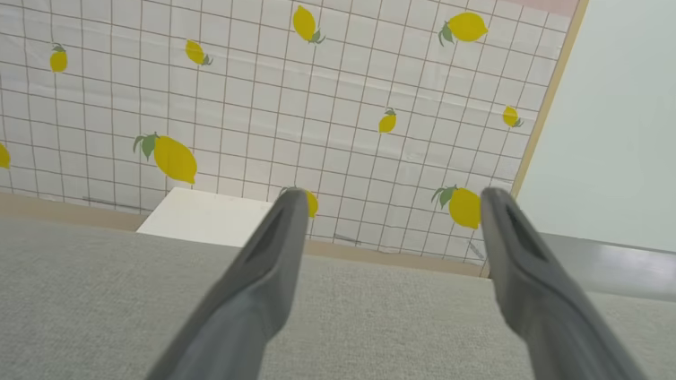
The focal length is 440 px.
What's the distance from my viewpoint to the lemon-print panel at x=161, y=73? 31.6 inches.
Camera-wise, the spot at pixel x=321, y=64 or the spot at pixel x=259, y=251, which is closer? The spot at pixel x=259, y=251.
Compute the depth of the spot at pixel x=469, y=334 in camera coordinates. 12.9 inches.
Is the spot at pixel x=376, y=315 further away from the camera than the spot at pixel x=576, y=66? No.
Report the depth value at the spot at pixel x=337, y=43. 30.3 inches.
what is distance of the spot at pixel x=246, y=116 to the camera 32.8 inches.
